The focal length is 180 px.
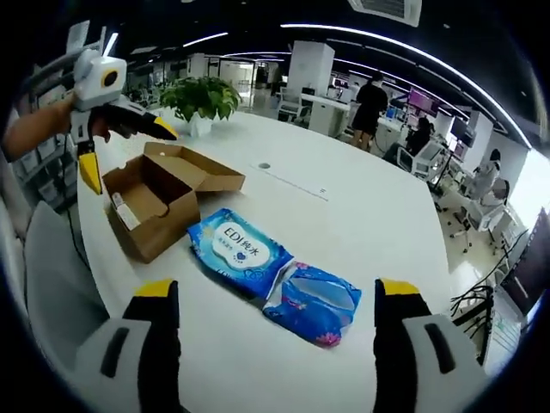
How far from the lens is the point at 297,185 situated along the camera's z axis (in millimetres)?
540

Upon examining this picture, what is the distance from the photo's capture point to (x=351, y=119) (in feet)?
8.608

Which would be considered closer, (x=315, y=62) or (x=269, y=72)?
(x=315, y=62)

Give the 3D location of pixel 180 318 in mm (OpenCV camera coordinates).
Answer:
(-149, 182, 213)

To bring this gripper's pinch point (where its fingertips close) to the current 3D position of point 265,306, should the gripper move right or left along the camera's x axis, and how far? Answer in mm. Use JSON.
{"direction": "left", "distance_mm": 27}

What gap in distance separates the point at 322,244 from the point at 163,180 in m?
0.408

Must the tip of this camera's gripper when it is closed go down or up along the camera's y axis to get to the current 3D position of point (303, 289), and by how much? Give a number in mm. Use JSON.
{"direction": "down", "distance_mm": 67}

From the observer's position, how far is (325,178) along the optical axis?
0.597 m

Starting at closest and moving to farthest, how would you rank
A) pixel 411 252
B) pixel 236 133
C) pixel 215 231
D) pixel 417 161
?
pixel 215 231 → pixel 411 252 → pixel 236 133 → pixel 417 161

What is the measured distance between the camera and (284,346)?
20.7cm

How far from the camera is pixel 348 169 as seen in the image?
685mm

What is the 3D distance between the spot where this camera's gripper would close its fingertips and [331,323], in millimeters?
151

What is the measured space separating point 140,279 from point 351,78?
23.604 feet

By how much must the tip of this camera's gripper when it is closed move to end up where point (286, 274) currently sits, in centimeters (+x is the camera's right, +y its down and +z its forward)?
(0.6, 5.5, 14.0)

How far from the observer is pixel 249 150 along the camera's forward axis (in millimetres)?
700

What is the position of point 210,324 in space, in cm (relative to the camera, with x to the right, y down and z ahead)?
(-9.9, 18.6, 21.8)

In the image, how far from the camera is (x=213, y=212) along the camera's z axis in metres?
0.410

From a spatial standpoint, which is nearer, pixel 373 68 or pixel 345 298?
pixel 345 298

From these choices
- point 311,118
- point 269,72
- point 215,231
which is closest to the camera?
point 215,231

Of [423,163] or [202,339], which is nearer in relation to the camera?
[202,339]

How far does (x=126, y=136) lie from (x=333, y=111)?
316.0cm

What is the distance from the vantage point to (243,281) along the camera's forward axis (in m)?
0.257

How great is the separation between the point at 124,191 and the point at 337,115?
334.3cm

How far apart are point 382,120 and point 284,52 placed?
14.979ft

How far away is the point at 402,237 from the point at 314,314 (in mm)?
369

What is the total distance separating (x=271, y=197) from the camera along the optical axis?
479mm

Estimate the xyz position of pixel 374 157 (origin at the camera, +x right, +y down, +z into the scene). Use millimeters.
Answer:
(544, -254, 869)
